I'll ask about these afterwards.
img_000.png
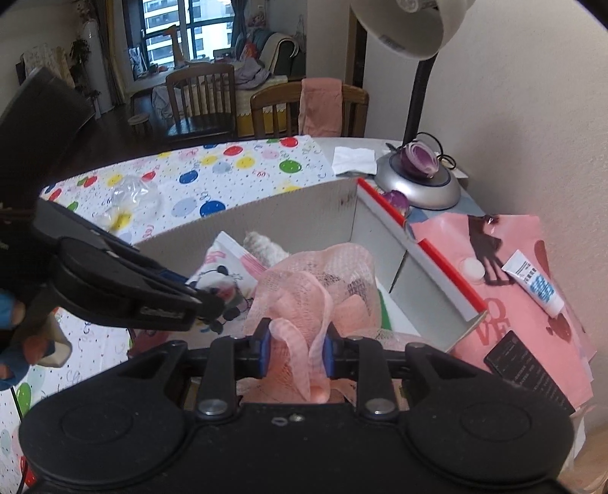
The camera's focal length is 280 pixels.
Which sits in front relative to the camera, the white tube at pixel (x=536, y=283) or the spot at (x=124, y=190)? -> The white tube at pixel (x=536, y=283), I think.
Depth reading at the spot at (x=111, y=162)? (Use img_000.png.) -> Roughly 210.6 cm from the viewpoint.
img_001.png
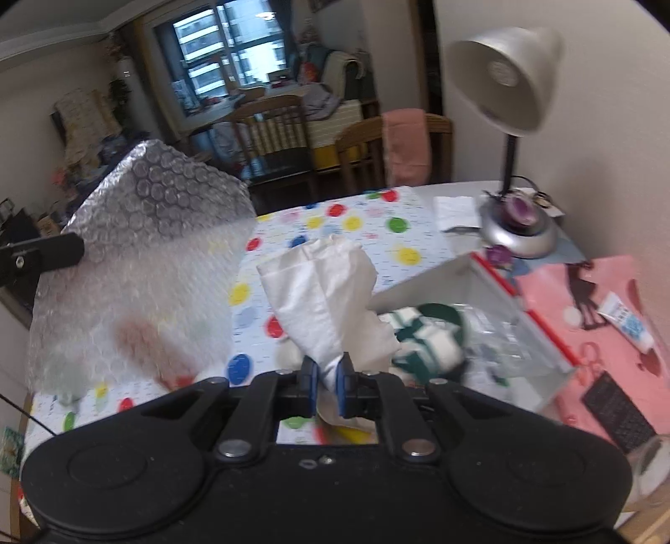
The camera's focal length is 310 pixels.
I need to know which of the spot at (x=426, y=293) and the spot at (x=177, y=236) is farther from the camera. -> That would be the spot at (x=426, y=293).
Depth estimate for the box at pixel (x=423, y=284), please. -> The box at pixel (x=423, y=284) sits about 37.8 cm away.
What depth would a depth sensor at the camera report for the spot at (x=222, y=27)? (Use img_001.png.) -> Its depth is about 316.6 cm.
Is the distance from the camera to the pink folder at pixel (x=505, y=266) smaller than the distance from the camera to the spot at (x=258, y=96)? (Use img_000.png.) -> Yes
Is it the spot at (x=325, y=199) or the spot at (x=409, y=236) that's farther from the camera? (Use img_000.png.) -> Looks like the spot at (x=325, y=199).
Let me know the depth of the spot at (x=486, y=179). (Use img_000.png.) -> It's about 47.6 cm away.
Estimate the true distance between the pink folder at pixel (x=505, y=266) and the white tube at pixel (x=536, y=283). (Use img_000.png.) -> Best guess: 5.9 cm.
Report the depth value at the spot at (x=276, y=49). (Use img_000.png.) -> Depth: 152.9 cm.
